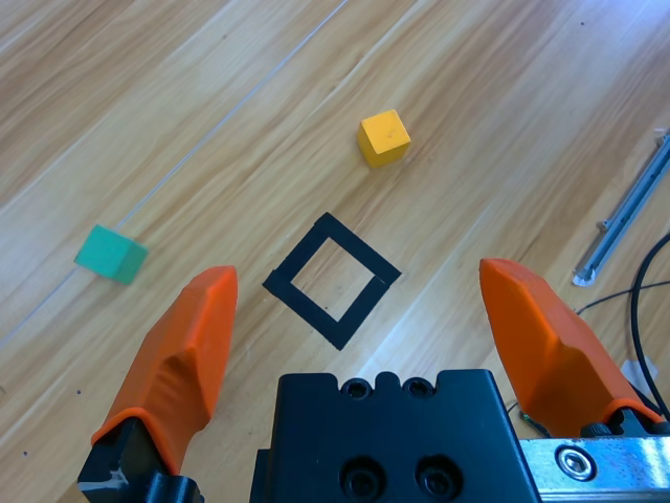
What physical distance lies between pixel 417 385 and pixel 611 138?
52.6cm

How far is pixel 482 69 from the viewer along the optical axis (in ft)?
1.59

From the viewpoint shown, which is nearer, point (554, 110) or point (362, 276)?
point (362, 276)

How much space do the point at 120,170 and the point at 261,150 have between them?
0.494ft

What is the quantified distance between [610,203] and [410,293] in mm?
254

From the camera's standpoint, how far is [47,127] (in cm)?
44.3

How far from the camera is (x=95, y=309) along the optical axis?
40.6cm

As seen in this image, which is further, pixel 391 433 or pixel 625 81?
pixel 625 81

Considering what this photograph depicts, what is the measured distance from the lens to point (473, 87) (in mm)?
480

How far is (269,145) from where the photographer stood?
1.480ft

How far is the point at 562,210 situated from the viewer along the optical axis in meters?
0.45

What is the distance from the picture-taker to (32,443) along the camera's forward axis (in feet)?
1.24

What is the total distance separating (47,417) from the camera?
1.255ft

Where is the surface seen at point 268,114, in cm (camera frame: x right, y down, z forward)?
(-7.3, -15.6, 45.9)

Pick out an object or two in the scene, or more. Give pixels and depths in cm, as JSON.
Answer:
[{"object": "green cube", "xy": [110, 255], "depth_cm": 37.7}, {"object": "metal rail", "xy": [627, 215], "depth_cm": 44.3}, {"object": "square", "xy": [311, 311], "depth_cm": 41.6}, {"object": "yellow cube", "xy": [383, 137], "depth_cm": 41.9}]

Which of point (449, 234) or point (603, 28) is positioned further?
point (603, 28)

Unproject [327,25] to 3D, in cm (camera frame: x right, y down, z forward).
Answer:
(-0.8, -27.3, 48.7)
